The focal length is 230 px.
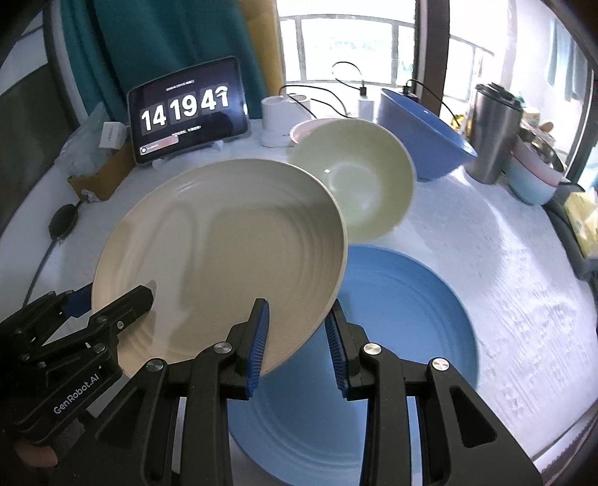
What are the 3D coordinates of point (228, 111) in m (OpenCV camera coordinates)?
(-0.129, -0.253, 0.374)

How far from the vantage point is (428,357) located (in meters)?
0.142

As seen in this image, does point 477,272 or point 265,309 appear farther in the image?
point 477,272

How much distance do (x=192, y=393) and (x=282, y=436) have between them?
10.7cm

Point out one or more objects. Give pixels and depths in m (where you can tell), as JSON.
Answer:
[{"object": "steel tumbler", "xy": [493, 135]}, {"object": "blue bowl", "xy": [422, 138], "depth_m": 0.212}, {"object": "blue plate", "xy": [404, 321], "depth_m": 0.164}, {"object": "pale green bowl", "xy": [358, 179], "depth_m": 0.245}, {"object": "tablet", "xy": [186, 111], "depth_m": 0.357}, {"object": "cream plate", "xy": [221, 254], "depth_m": 0.174}]

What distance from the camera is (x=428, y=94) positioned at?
401 mm

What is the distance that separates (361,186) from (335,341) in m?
0.196

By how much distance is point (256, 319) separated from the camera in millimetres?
103

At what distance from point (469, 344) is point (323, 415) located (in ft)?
0.404

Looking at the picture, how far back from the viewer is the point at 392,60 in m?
1.327

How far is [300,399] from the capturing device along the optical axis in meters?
0.136

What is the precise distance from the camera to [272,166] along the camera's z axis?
0.187 m

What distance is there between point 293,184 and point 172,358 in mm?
154

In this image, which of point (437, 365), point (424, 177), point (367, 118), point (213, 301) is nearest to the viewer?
point (437, 365)

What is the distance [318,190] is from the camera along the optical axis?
162 mm

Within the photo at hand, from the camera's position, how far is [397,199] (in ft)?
0.661

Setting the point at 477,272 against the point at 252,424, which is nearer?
the point at 252,424

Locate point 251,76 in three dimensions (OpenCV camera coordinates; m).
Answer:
(-0.088, -0.330, 0.359)
